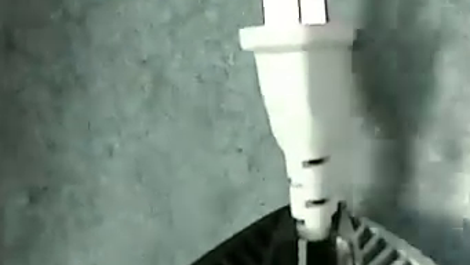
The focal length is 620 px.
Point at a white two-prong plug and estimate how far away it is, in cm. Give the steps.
Position in the image: (301, 84)
Edges: (261, 93), (352, 66)
Span in pixels = sqrt((352 - 261)^2 + (93 - 66)^2) = 95 px
Real span: about 1.8 cm
Distance from the camera = focal length * real span / span in pixels = 620 * 1.8 / 95 = 11.7 cm
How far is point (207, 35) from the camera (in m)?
0.147
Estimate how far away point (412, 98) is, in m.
0.122
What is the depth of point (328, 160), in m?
0.118
